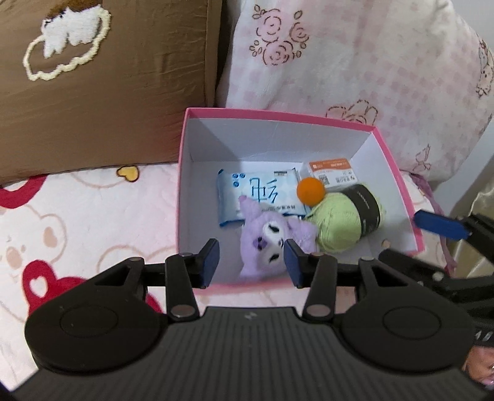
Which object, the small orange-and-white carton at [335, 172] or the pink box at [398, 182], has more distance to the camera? small orange-and-white carton
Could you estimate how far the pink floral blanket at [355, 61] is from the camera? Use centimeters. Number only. 24
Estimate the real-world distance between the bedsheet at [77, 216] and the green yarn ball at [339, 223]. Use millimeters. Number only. 367
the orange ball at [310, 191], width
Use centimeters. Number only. 4
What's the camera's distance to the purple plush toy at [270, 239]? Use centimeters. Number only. 25
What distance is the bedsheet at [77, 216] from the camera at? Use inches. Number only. 11
